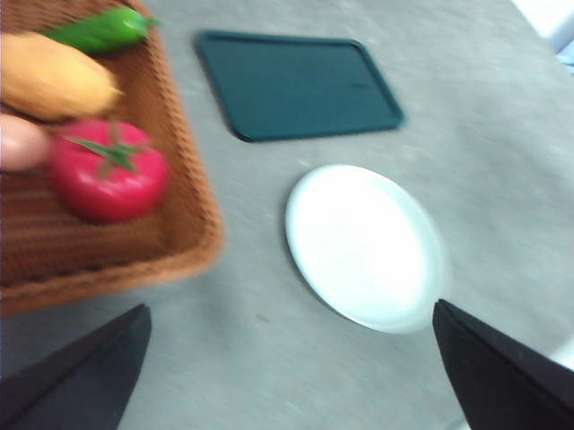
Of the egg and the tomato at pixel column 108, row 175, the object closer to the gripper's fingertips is the tomato.
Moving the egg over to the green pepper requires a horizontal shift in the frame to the right.
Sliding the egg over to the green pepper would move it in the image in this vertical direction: up.
